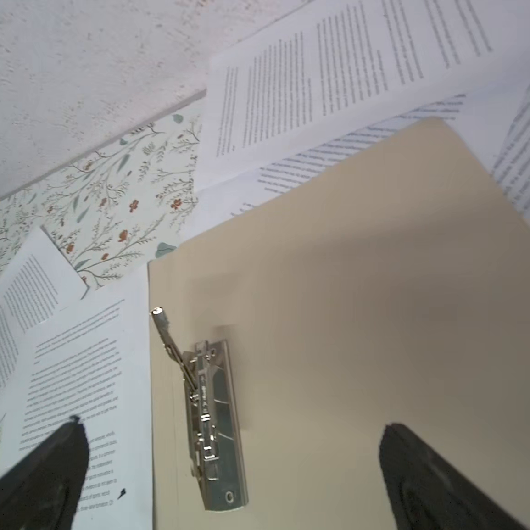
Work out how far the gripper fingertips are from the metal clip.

Measured from the fingertips, the metal clip is 13.9 cm away.

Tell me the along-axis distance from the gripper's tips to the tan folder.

In the pointing direction, the distance still to close between the jaws and the tan folder is 10.0 cm.

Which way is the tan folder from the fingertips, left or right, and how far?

Seen from the wrist camera, the tan folder is offset from the fingertips by 10.1 cm right.

